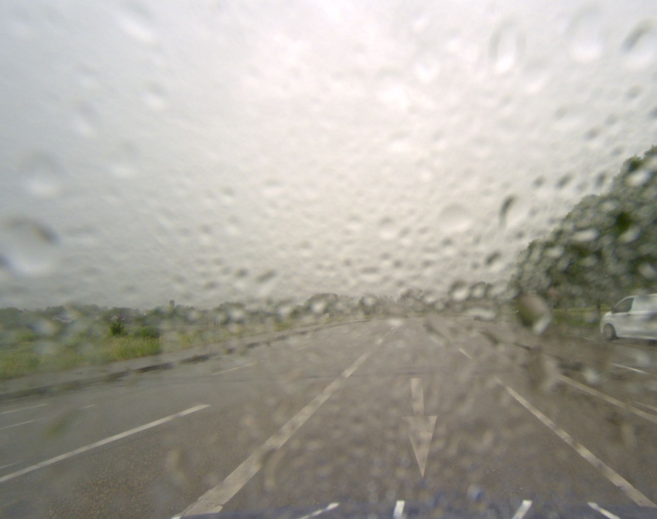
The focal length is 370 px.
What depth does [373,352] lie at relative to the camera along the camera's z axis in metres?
14.3

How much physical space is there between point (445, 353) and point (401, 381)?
4.90m

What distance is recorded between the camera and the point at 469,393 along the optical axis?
21.7ft

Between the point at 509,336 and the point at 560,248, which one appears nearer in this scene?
the point at 509,336

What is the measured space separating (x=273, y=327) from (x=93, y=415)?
23105mm

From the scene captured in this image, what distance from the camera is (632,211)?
21.0m

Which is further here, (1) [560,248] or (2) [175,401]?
(1) [560,248]

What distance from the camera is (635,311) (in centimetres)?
1226

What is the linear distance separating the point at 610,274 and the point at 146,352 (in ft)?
113

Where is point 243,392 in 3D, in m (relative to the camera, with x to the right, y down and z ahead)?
(-1.82, 2.98, 8.52)

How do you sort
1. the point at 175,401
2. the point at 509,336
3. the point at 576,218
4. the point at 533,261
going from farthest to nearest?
the point at 533,261 → the point at 576,218 → the point at 509,336 → the point at 175,401

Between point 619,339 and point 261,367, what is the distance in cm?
1358

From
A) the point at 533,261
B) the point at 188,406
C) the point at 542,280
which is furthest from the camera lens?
the point at 533,261

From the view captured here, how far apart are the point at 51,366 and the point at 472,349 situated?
13579 millimetres

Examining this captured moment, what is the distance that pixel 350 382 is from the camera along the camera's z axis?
27.7 feet

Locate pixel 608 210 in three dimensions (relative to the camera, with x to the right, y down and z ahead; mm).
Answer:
(19687, -3614, 23868)

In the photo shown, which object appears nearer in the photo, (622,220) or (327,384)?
(327,384)

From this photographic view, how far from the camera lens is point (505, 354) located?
37.3 ft

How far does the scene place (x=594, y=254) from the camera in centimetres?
2486

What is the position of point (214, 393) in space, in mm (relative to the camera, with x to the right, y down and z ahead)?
(-2472, 3045, 8730)

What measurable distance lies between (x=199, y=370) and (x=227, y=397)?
17.6 ft

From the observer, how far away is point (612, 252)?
22.8m

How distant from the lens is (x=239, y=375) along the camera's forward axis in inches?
434
